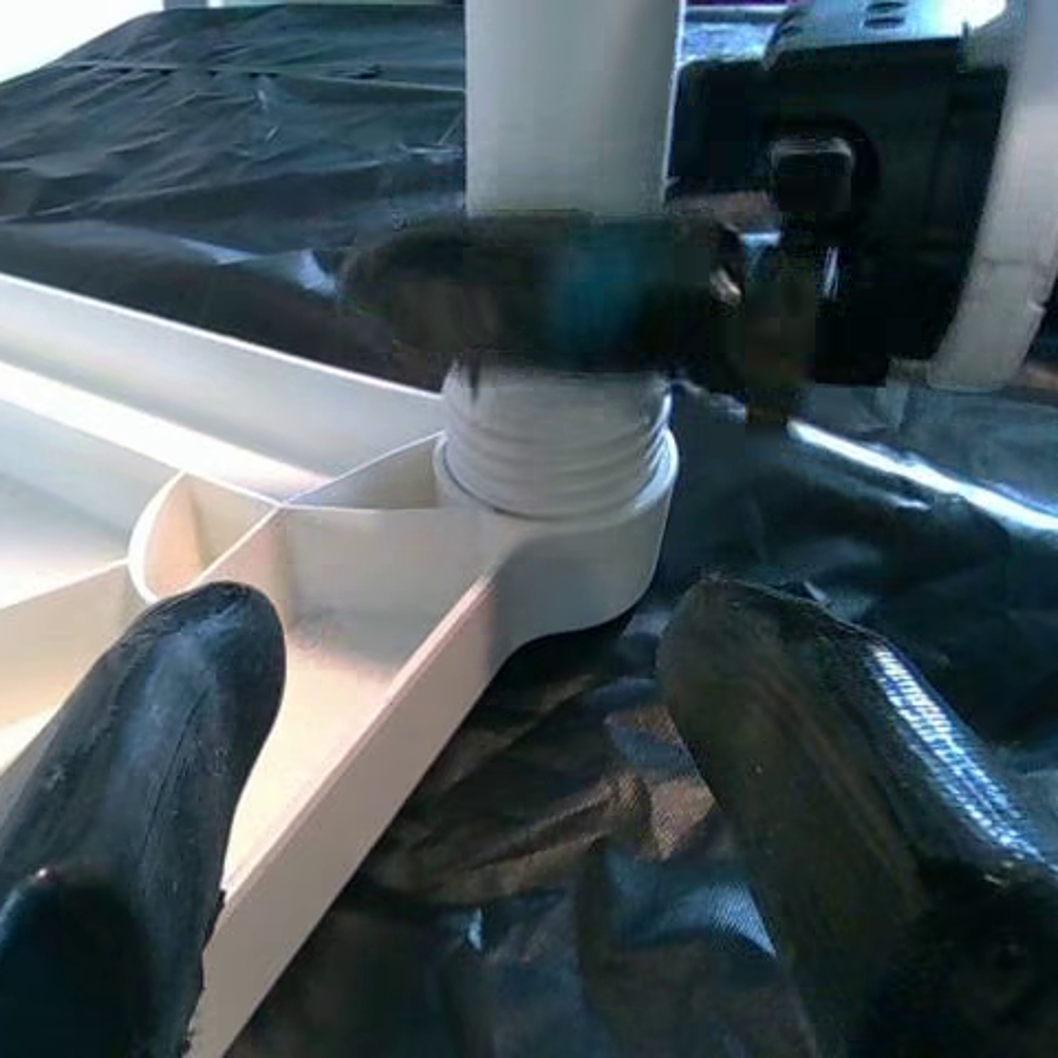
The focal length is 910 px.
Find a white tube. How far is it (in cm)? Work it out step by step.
Position in the image: (571, 78)
Edge pixels: (468, 108), (673, 108)
Size in the image = 673 − 468 = 205 px
Real size ≈ 3.7 cm
Distance from the camera = focal length × real size ÷ size in the image = 910 × 3.7 ÷ 205 = 16.4 cm
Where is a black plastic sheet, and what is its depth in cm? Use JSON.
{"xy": [188, 170], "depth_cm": 44.8}
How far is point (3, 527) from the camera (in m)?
0.25
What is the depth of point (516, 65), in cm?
15.5
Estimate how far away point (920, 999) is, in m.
0.06
